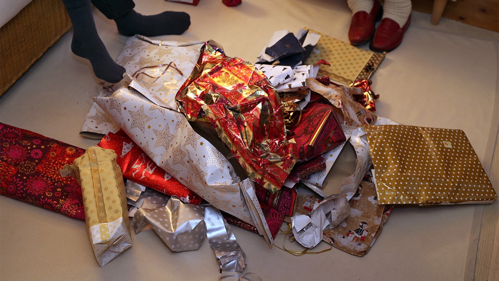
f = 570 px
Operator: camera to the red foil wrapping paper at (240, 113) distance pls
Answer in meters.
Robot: 1.5 m
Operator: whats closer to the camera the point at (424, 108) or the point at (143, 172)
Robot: The point at (143, 172)
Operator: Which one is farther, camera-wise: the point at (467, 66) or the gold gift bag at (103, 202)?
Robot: The point at (467, 66)
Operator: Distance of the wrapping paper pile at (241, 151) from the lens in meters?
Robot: 1.5 m
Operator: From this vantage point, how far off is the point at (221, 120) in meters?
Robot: 1.5 m
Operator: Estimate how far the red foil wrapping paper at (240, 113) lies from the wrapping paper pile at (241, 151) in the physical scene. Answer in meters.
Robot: 0.1 m
